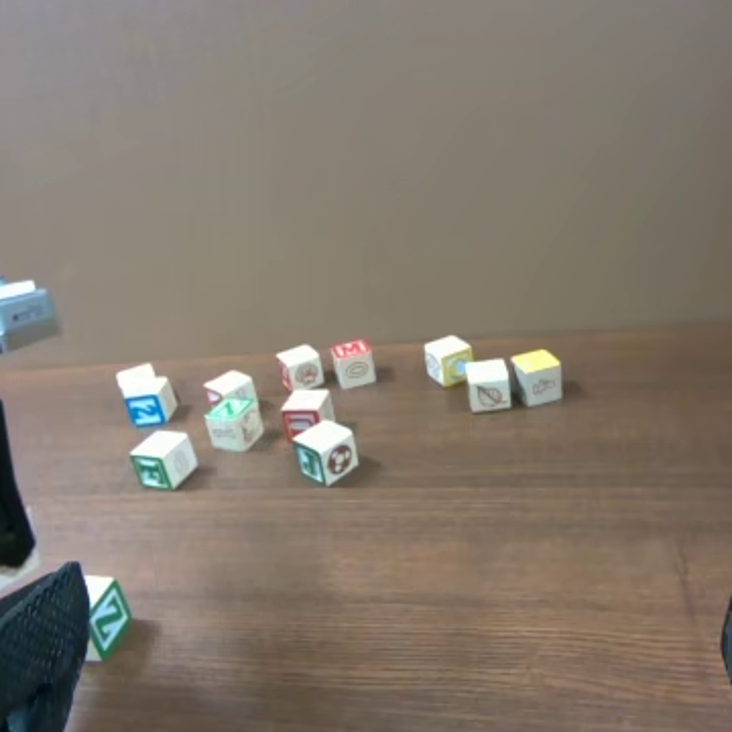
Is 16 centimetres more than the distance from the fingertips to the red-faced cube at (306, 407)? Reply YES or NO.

NO

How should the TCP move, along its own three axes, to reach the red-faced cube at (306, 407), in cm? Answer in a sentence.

In the end effector's own frame, reaching the red-faced cube at (306, 407) takes a move of 7.7 centimetres left, 16.1 centimetres down and 35.9 centimetres forward.

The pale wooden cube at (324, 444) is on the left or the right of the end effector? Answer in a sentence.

With respect to the fingers, the pale wooden cube at (324, 444) is located on the left.

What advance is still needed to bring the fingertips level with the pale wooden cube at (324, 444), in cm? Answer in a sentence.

The forward distance from the fingertips along the gripper's pointing direction to the pale wooden cube at (324, 444) is 30.8 centimetres.

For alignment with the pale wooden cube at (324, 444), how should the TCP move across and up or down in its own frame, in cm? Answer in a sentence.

To line the gripper up with the pale wooden cube at (324, 444) in its own frame, it should move 5.7 centimetres left and 16.1 centimetres down.

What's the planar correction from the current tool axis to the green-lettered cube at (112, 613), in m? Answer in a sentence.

In the tool frame, pointing the fingers straight at the green-lettered cube at (112, 613) calls for a shift of 0.153 metres left and 0.186 metres down.

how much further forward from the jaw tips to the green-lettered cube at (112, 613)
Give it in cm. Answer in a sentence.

The forward offset of the green-lettered cube at (112, 613) from the gripper's fingertips along the gripper's axis is 18.2 centimetres.

